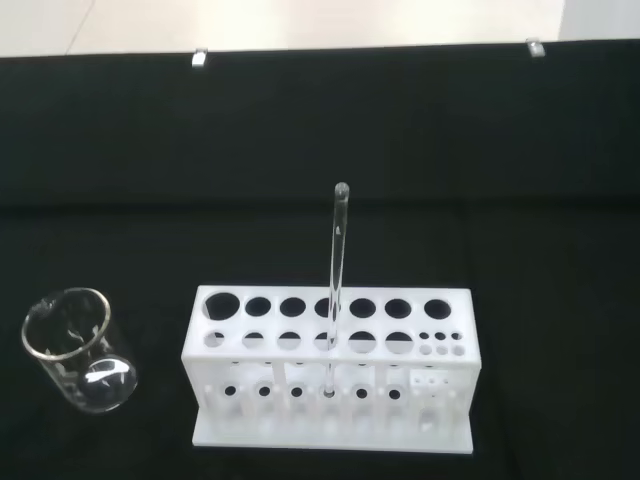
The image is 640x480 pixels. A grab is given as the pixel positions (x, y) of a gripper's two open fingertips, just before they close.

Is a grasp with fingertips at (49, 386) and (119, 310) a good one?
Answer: Yes

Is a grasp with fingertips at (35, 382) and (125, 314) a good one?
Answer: Yes

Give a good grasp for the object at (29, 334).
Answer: [[23, 371], [128, 313]]

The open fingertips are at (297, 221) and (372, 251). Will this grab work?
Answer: Yes

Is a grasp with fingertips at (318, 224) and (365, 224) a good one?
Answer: Yes

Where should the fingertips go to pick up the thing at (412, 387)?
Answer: [[324, 244], [327, 205]]

